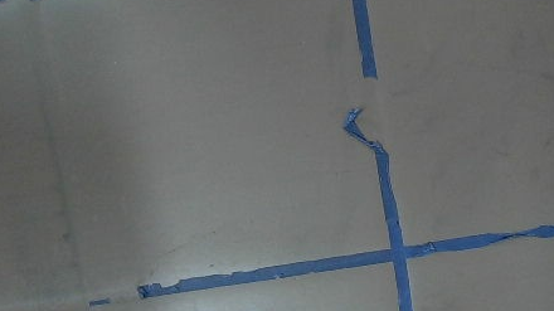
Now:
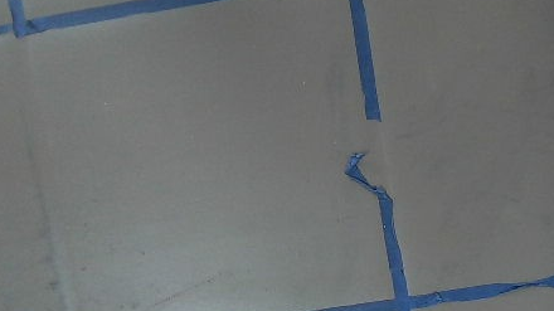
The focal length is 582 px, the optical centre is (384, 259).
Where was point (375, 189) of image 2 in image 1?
[372, 144]
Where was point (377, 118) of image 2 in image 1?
[373, 77]
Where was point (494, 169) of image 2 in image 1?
[484, 124]
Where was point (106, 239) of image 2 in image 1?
[116, 193]
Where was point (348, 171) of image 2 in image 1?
[346, 127]
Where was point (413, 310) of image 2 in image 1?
[408, 259]
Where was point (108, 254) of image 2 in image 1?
[119, 207]
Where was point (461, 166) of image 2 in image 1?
[453, 122]
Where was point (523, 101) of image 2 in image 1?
[512, 59]
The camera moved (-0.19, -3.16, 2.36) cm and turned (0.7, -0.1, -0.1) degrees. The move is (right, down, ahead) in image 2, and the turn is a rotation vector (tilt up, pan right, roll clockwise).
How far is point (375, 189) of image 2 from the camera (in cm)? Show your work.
Match in image 1: (372, 144)
Lens distortion: small
With the camera's turn undone = (372, 144) rotated by (-0.7, 0.1, 0.1) degrees = (373, 151)
Parallax in y = 151 − 189 = -38 px
Pixels from centre = 151 − 259 = -108 px
Depth = (focal length × move down − pixels from centre × move ahead) / parallax = (582 × (-3.16) − (-108) × 2.36) / (-38) = (-1839.12 − (-254.88)) / (-38) = -1584.24 / (-38) = 41.7 cm
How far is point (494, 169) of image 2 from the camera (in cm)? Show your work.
Match in image 1: (484, 124)
Lens distortion: small
With the camera's turn undone = (484, 124) rotated by (-0.7, 0.1, 0.1) degrees = (485, 132)
Parallax in y = 132 − 169 = -37 px
Pixels from centre = 132 − 259 = -127 px
Depth = (focal length × move down − pixels from centre × move ahead) / parallax = (582 × (-3.16) − (-127) × 2.36) / (-37) = (-1839.12 − (-299.72)) / (-37) = -1539.4 / (-37) = 41.6 cm
